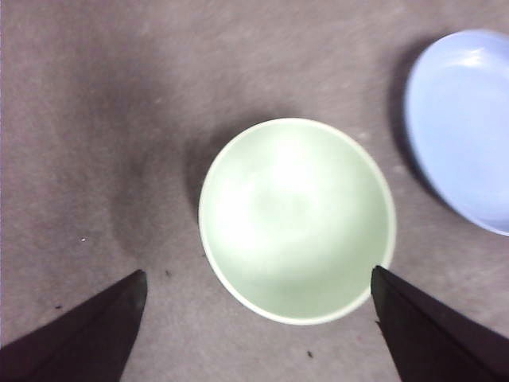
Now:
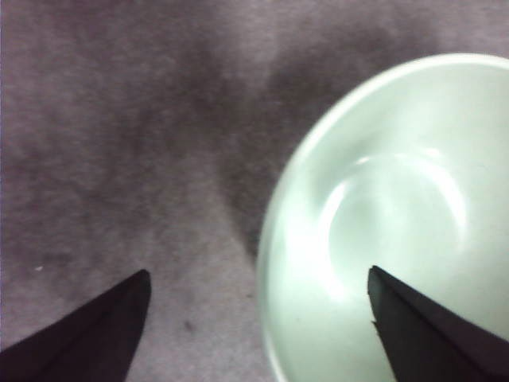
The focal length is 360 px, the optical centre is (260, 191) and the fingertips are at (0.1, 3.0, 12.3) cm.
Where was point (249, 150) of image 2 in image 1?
[200, 174]
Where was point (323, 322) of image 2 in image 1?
[242, 261]
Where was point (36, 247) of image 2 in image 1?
[82, 227]
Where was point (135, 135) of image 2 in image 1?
[139, 167]
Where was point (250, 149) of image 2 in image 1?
[201, 173]
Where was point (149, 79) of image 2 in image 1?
[147, 139]
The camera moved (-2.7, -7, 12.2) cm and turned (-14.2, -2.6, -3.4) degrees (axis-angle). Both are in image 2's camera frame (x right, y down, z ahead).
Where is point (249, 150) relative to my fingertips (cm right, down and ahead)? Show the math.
In image 1: (200, 174)
Lens distortion: small
Without the rotation = (200, 174) rotated by (14.2, 2.6, 3.4) degrees = (218, 79)
Parallax in y = 79 − 150 = -71 px
Pixels from centre = 79 − 191 = -112 px
Depth = (focal length × move down − pixels from centre × move ahead) ÷ parallax = (360 × (-7) − (-112) × 12.2) ÷ (-71) = (-2520 − (-1366.4)) ÷ (-71) = -1153.6 ÷ (-71) = 16.2 cm
Right of the camera = (x − centre x) × depth ÷ focal length = (249 − 260) × 16.2 ÷ 360 = -0.5 cm
Down from the camera = (y − centre y) × depth ÷ focal length = (150 − 191) × 16.2 ÷ 360 = -1.8 cm
Offset = (right, down, depth) − fingertips = (-0.5, -1.8, 16.2) − (0.1, 3.0, 12.3) = (-0.6, -4.8, 3.9) cm
Between the fingers? no
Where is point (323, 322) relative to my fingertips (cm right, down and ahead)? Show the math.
In image 1: (242, 261)
Lens distortion: small
Without the rotation = (242, 261) rotated by (14.2, 2.6, 3.4) degrees = (257, 170)
Parallax in y = 170 − 322 = -152 px
Pixels from centre = 170 − 191 = -21 px
Depth = (focal length × move down − pixels from centre × move ahead) ÷ parallax = (360 × (-7) − (-21) × 12.2) ÷ (-152) = (-2520 − (-256.2)) ÷ (-152) = -2263.8 ÷ (-152) = 14.9 cm
Right of the camera = (x − centre x) × depth ÷ focal length = (323 − 260) × 14.9 ÷ 360 = 2.6 cm
Down from the camera = (y − centre y) × depth ÷ focal length = (322 − 191) × 14.9 ÷ 360 = 5.4 cm
Offset = (right, down, depth) − fingertips = (2.6, 5.4, 14.9) − (0.1, 3.0, 12.3) = (2.5, 2.4, 2.6) cm
Between the fingers? no
